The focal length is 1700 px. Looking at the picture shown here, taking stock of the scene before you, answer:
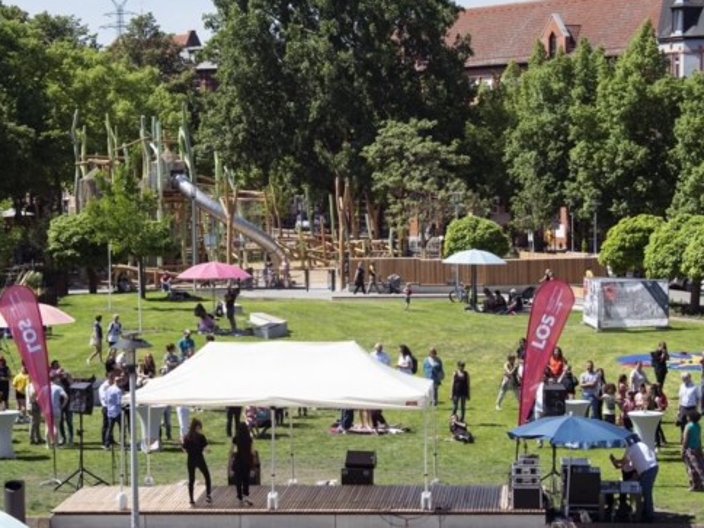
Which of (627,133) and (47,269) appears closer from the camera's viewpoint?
(47,269)

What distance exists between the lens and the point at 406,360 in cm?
3720

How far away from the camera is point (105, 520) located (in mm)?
26755

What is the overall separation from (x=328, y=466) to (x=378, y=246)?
141 feet

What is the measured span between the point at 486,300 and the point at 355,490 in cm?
2730

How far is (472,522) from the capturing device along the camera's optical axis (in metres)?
26.3

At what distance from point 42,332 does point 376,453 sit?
640cm

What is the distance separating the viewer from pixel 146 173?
70.0m

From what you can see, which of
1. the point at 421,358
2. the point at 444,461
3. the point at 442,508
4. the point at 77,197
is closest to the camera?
the point at 442,508

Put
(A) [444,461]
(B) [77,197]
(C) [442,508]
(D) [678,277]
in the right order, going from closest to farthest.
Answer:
(C) [442,508], (A) [444,461], (D) [678,277], (B) [77,197]

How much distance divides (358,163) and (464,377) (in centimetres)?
4529

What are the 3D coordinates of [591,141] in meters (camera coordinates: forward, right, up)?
(79.77, 11.15, 5.70)

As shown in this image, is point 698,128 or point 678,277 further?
point 698,128

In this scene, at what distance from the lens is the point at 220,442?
3381 centimetres

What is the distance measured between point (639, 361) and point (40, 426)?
1424cm

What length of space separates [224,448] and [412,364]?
582 centimetres

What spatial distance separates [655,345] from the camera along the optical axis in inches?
1803

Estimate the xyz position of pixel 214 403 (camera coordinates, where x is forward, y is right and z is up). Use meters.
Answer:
(26.57, -2.15, -2.19)

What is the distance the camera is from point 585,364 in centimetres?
4224

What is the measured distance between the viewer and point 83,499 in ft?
91.4

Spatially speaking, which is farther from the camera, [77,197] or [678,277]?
[77,197]

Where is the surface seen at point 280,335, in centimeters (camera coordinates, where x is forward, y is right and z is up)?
(4796, -203, -201)

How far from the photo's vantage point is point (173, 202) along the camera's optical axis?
7401 centimetres
